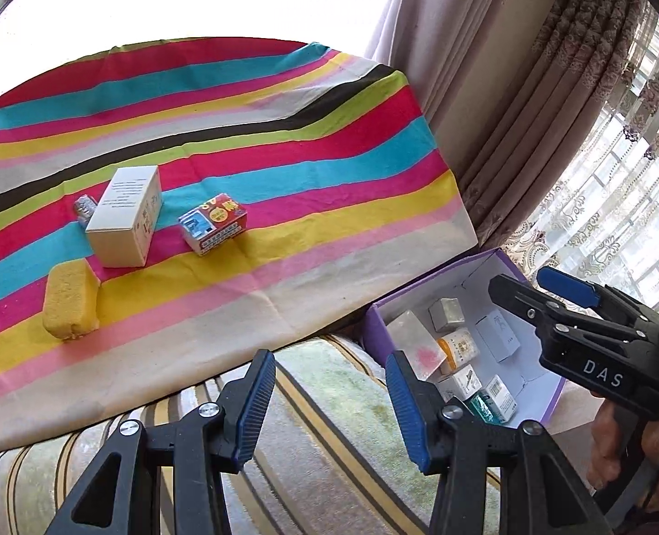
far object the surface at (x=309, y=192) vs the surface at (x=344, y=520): The surface at (x=309, y=192).
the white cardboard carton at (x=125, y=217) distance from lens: 192mm.
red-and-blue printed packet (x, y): (x=213, y=230)
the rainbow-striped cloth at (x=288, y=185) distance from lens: 354mm.
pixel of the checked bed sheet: Checked bed sheet not visible.
